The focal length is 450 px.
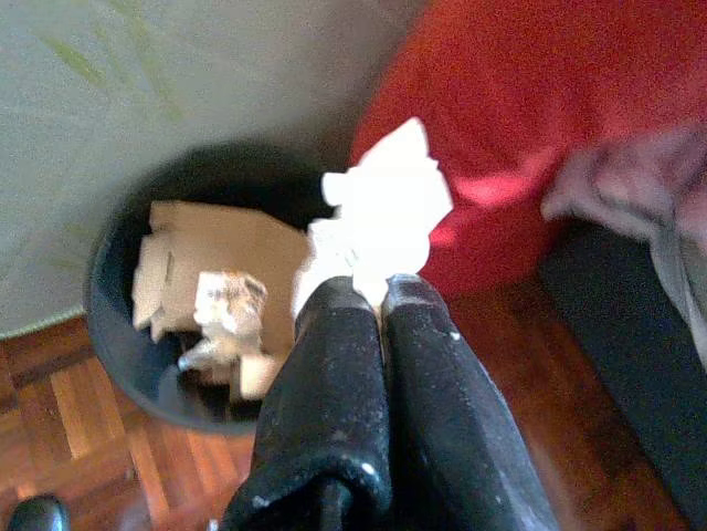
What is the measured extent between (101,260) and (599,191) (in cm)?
54.4

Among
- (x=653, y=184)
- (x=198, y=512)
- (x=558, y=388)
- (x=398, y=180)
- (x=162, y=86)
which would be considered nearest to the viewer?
(x=398, y=180)

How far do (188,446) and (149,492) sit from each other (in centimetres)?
7.6

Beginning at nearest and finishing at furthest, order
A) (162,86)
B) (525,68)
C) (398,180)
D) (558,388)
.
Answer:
(398,180) < (525,68) < (162,86) < (558,388)

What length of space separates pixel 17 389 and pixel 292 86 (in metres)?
0.587

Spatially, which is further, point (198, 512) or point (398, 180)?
point (198, 512)

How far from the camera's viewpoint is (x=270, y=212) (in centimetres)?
55.1

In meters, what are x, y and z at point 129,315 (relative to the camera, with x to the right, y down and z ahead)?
(-0.237, 0.057, 0.475)

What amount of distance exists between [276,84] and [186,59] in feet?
0.325

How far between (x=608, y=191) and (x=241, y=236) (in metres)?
0.430

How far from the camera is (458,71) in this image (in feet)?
0.922

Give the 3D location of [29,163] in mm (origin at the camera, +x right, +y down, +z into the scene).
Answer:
(-287, -89, 395)

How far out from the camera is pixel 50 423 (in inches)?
24.93

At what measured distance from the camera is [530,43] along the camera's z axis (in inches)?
9.35

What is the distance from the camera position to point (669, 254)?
51.0 centimetres

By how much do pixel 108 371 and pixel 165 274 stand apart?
0.154m

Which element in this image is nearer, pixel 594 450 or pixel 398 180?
pixel 398 180

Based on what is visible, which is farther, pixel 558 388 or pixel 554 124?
pixel 558 388

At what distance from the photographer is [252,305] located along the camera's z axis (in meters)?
0.545

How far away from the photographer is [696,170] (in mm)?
428

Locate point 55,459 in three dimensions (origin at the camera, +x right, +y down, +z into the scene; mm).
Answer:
(-412, 274, 620)

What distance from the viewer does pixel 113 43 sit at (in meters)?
0.330

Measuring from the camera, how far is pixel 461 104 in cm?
30.0
